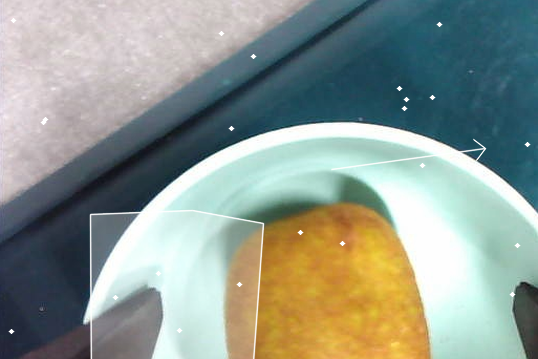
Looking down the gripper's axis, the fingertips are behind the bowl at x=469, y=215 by 3 centimetres.
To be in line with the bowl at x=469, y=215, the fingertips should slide 4 centimetres right.
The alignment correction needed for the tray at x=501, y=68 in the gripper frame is 6 centimetres right and 5 centimetres up.
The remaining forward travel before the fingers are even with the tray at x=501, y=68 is 7 centimetres.
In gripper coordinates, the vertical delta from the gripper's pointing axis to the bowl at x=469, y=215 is 1 centimetre up.
